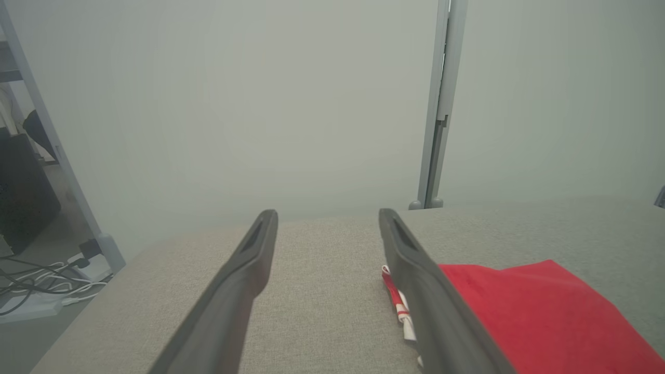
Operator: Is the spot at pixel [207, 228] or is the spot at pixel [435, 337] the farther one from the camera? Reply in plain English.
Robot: Given the spot at pixel [207, 228] and the spot at pixel [435, 337], the farther one from the lens is the spot at pixel [207, 228].
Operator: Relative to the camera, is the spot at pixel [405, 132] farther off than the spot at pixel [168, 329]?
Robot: yes
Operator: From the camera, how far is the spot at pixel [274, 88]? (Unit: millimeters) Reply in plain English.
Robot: From the viewpoint of this photo, the spot at pixel [274, 88] is 629 mm away.
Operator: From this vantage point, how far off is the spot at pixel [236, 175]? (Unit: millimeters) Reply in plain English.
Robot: From the lens, the spot at pixel [236, 175] is about 703 mm away.
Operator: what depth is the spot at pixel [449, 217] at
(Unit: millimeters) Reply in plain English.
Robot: The z-distance from the camera to the spot at pixel [449, 217] is 474 mm.
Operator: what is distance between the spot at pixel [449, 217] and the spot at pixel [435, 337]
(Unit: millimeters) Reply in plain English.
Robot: Taking depth into account, the spot at pixel [449, 217] and the spot at pixel [435, 337] are 456 mm apart.
